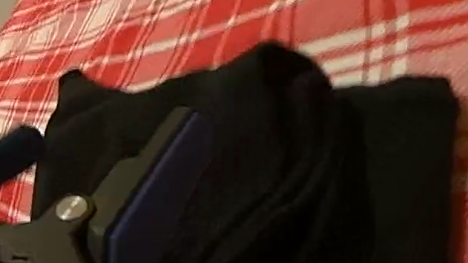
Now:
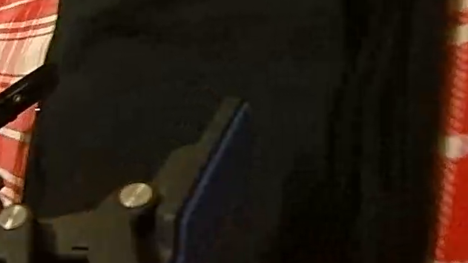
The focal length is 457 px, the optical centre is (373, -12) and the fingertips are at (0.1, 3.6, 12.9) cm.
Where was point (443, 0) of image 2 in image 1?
[447, 144]
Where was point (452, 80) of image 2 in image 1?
[464, 226]
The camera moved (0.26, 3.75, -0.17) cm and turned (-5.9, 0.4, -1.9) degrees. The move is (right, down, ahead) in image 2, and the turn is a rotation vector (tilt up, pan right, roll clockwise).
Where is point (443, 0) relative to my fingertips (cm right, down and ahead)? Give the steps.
Same point in image 1: (447, 144)
Lens distortion: too large to triangulate
Estimated depth ≈ 16.0 cm
Right of the camera = (x - centre x) × depth / focal length = (443 - 373) × 16.0 / 457 = 2.5 cm
Down from the camera = (y - centre y) × depth / focal length = (0 - (-12)) × 16.0 / 457 = 0.4 cm
From the fingertips = (right, down, depth) - fingertips = (2.5, 0.4, 16.0) - (0.1, 3.6, 12.9) = (2.4, -3.2, 3.1) cm
Between the fingers? no
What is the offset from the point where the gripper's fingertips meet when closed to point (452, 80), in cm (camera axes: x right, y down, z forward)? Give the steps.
Same point in image 1: (464, 226)
Lens distortion: too large to triangulate
Estimated depth ≈ 14.7 cm
Right of the camera = (x - centre x) × depth / focal length = (452 - 373) × 14.7 / 457 = 2.5 cm
Down from the camera = (y - centre y) × depth / focal length = (80 - (-12)) × 14.7 / 457 = 3.0 cm
From the fingertips = (right, down, depth) - fingertips = (2.5, 3.0, 14.7) - (0.1, 3.6, 12.9) = (2.4, -0.6, 1.8) cm
Between the fingers? no
